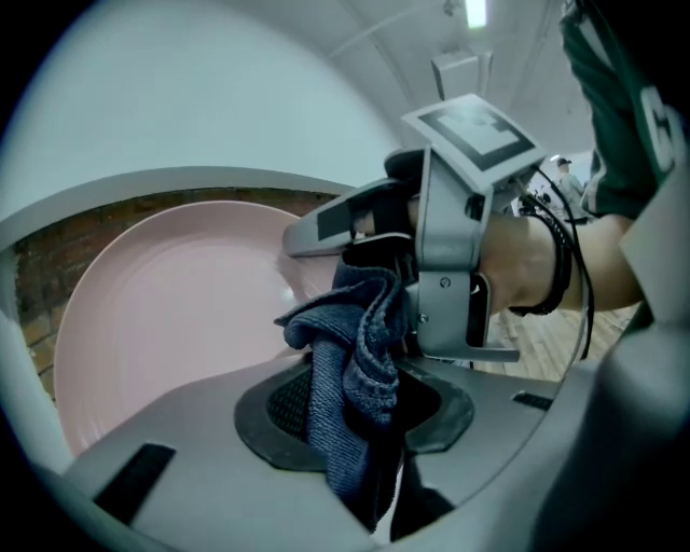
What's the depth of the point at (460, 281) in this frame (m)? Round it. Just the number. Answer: 0.07
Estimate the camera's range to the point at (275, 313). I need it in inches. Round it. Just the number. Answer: 5
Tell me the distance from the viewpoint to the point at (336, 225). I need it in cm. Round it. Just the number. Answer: 10
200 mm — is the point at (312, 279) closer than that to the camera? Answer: yep
